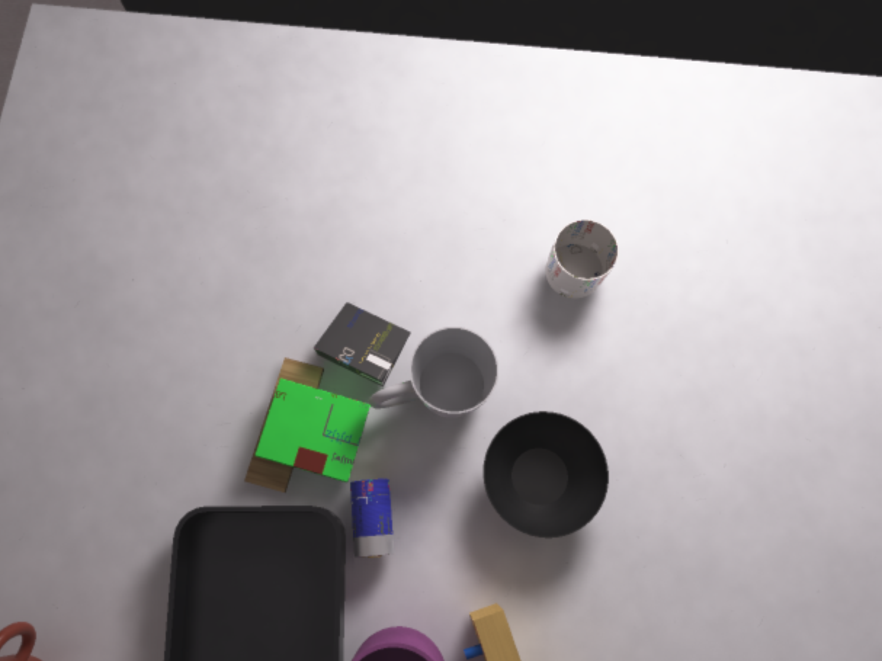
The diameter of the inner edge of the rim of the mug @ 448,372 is 69 mm.
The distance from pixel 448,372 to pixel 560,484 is 136 mm.
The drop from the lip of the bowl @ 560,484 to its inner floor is 33 mm.
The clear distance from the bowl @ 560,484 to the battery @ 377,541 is 80 mm.
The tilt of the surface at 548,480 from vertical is 90°.
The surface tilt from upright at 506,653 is 90°.
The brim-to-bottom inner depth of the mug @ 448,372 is 61 mm.
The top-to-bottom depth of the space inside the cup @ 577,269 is 51 mm.
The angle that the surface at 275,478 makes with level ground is 0°.
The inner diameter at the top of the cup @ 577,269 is 53 mm.
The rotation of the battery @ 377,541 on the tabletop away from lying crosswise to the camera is 85°.
